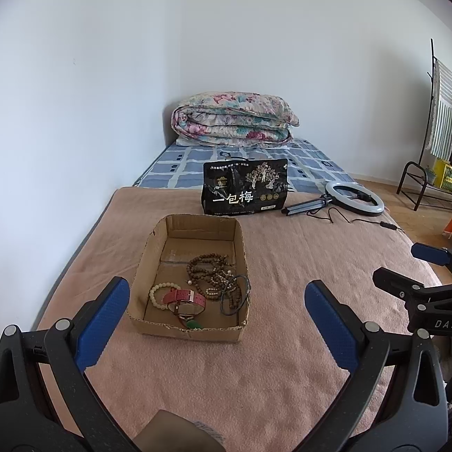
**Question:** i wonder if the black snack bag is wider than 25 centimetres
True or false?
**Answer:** False.

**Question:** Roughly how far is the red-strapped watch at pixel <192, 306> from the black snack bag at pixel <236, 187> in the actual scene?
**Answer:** 33.1 centimetres.

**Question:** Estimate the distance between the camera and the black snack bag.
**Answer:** 55.0 centimetres.

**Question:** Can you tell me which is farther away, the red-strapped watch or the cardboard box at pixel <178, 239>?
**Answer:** The cardboard box.

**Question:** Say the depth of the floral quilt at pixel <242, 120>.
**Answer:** 112.8 centimetres.

